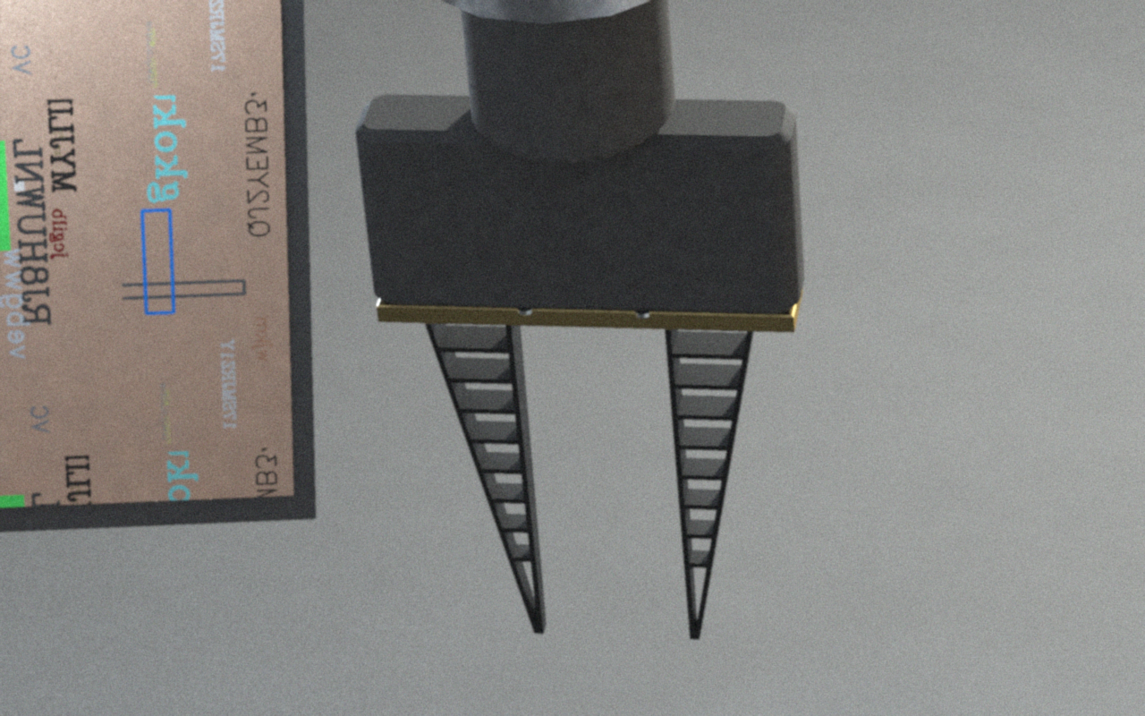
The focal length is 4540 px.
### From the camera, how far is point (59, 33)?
1.75 m

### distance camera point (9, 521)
1.83 m

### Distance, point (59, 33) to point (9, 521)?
0.21 m

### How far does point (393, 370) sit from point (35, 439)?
0.48 m

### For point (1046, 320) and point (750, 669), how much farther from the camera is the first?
0.34 m

